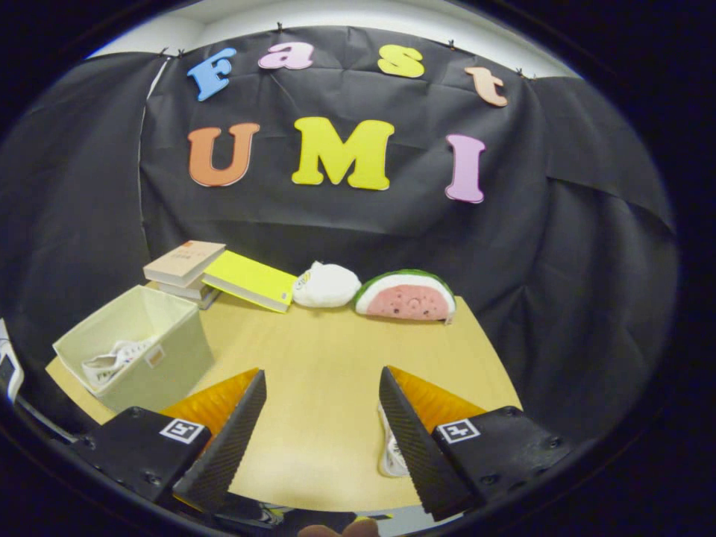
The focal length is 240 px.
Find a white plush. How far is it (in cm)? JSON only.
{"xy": [326, 285], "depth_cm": 67.4}
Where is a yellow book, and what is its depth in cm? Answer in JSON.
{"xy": [251, 280], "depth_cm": 68.8}
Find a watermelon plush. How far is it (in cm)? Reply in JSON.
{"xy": [406, 296], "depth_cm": 63.7}
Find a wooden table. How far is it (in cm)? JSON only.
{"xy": [326, 373], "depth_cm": 46.4}
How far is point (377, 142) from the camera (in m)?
0.726
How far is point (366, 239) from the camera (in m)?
0.898
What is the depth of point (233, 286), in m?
0.640
